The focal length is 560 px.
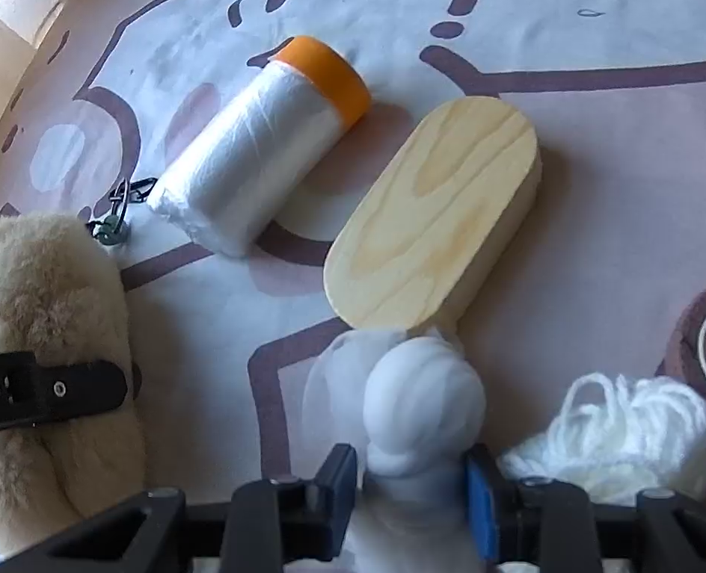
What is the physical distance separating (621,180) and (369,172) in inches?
3.78

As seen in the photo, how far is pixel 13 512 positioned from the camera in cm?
15.8

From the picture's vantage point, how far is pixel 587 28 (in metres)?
0.207

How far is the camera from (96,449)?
18.3 centimetres

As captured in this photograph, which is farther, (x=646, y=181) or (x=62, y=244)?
(x=62, y=244)

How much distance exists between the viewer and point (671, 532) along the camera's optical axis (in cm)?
6.6

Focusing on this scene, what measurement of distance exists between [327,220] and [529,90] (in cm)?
9.6

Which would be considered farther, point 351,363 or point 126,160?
point 126,160

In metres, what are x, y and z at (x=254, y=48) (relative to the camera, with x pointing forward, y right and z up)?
(0.271, -0.054, 0.124)

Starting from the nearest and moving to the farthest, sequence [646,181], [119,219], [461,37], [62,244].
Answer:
[646,181], [62,244], [461,37], [119,219]

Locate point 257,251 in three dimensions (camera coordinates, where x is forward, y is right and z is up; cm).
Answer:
(22.2, -3.8, 1.4)

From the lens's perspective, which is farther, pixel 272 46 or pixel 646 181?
pixel 272 46

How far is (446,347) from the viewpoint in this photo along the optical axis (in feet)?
0.440

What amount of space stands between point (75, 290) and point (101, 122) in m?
0.154

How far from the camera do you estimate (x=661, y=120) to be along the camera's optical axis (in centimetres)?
18.1

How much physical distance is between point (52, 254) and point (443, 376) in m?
0.160

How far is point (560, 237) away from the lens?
0.180 metres

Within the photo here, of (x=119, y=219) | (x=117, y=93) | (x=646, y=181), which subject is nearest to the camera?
(x=646, y=181)

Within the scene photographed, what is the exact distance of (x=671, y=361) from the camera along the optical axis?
0.141 m

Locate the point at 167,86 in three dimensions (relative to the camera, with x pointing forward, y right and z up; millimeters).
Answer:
(287, -106, 112)

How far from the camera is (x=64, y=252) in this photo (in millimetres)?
200

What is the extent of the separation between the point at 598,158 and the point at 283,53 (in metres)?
0.126

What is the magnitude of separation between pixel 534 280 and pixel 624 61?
105mm
